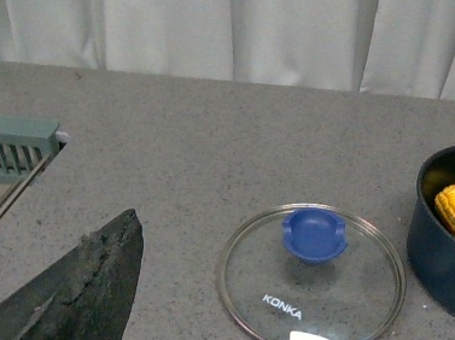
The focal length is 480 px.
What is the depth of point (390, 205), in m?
0.532
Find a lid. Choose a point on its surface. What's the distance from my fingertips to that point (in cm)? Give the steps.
Where the fingertips would meet: pixel (343, 227), depth ≈ 10.2 cm
Lid: pixel (313, 277), depth ≈ 43.9 cm
Ahead = object depth − fingertip depth = 43.9 − 10.2 = 33.7 cm
Right of the fingertips ≈ 0.7 cm
Down from the fingertips ≈ 10.7 cm
Distance = √(ahead² + right² + down²) = √(33.7² + 0.7² + 10.7²) = 35.4 cm
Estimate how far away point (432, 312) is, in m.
0.417
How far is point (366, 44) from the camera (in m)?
0.710
